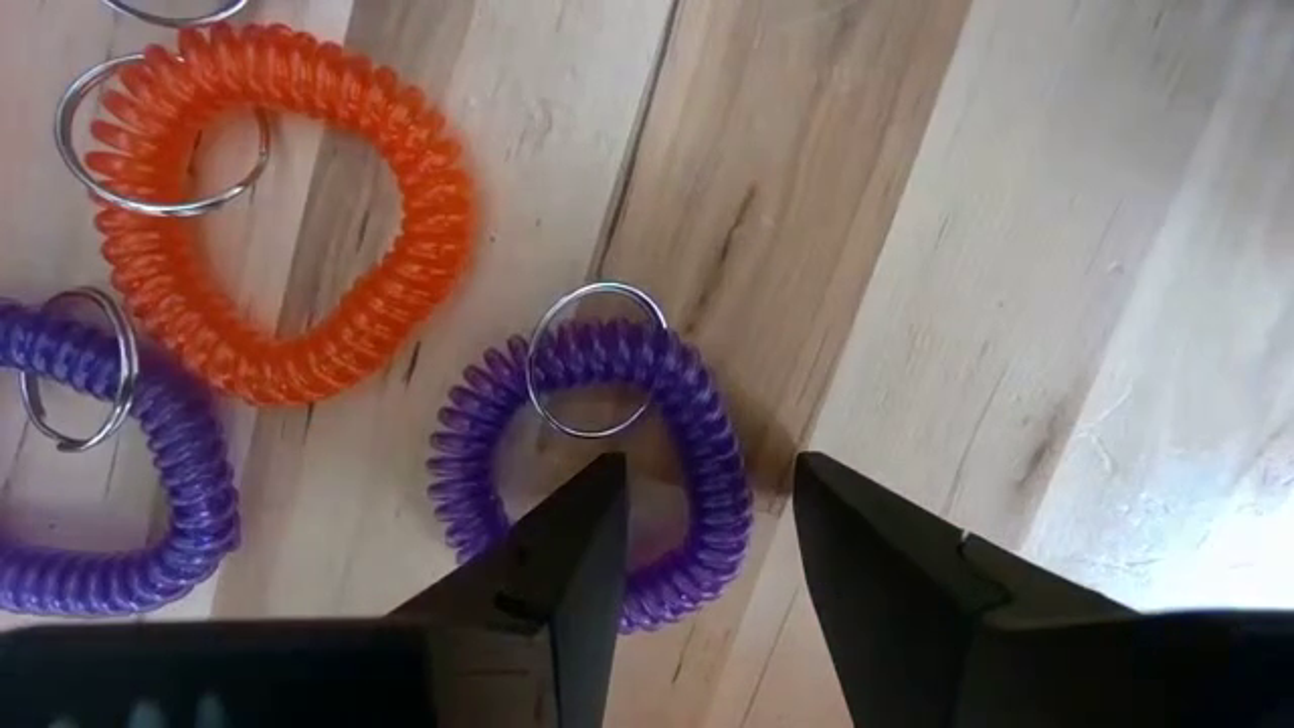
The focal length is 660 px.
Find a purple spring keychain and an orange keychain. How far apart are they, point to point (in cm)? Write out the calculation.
Purple spring keychain: pixel (599, 352), depth: about 9.9 cm
Orange keychain: pixel (263, 67), depth: about 8.7 cm
Difference across the image: about 5.9 cm
Depth difference = 9.9 - 8.7 = 1.2 cm
Distance = sqrt(difference across the image^2 + depth difference^2) = sqrt(5.9^2 + 1.2^2) = 6.0 cm
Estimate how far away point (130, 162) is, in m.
0.088
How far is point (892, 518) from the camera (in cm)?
7.8
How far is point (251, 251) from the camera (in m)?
0.098
